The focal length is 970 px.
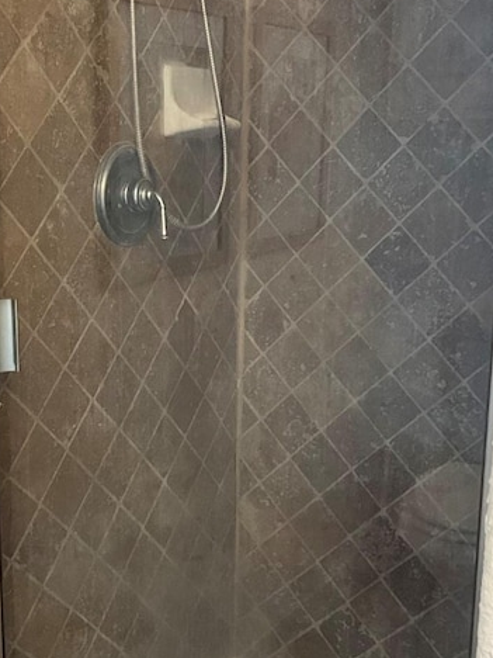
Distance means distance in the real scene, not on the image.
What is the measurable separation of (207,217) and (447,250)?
431 mm

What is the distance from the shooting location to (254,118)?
5.89 ft

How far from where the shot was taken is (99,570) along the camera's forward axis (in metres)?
1.65

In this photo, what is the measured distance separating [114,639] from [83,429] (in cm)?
41

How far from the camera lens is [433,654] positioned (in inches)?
68.9

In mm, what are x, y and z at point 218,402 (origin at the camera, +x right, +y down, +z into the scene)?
(-55, 143, 1871)

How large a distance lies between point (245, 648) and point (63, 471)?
2.18 ft

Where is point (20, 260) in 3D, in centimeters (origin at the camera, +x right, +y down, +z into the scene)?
(-33, -10, 142)

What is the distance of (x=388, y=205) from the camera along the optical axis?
5.71ft

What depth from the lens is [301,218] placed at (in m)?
1.82

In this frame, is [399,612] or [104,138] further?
[399,612]

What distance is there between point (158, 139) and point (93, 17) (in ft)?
0.74

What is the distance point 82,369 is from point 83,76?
1.50ft

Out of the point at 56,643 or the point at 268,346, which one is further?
the point at 268,346

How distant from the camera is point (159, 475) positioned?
1.75 metres

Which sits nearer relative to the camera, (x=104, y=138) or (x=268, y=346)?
(x=104, y=138)

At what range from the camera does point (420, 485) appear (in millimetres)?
1766

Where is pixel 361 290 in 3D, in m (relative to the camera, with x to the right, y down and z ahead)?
(0.21, -0.07, 1.79)

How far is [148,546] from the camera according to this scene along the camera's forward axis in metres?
1.75

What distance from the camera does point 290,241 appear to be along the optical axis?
184 cm

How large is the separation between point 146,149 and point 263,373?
0.52 meters
